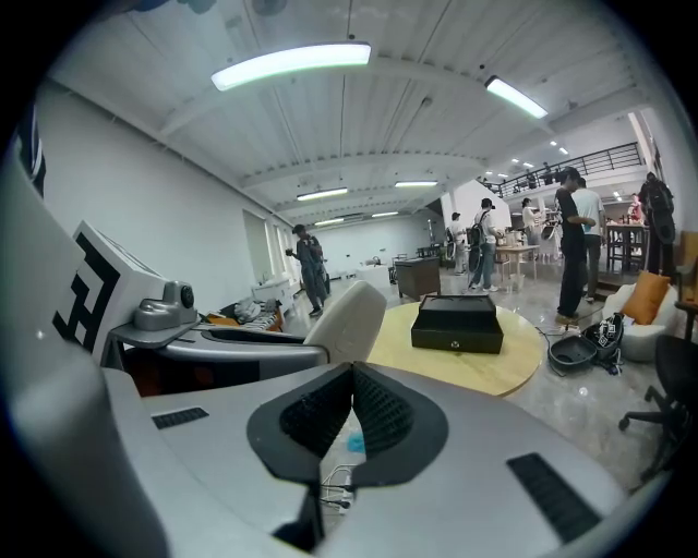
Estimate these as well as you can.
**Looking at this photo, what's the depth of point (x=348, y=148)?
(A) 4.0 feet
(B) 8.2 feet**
(B) 8.2 feet

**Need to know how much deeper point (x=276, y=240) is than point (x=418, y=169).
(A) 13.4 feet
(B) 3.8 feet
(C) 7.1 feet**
(B) 3.8 feet

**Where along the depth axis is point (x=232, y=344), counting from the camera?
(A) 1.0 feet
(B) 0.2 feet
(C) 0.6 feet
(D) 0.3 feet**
(D) 0.3 feet

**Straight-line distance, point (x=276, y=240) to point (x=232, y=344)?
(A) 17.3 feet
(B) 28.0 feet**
(A) 17.3 feet

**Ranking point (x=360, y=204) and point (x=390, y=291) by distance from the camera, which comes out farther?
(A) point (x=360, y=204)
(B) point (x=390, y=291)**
(A) point (x=360, y=204)

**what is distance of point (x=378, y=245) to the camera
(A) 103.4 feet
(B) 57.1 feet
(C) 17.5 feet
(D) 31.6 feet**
(C) 17.5 feet

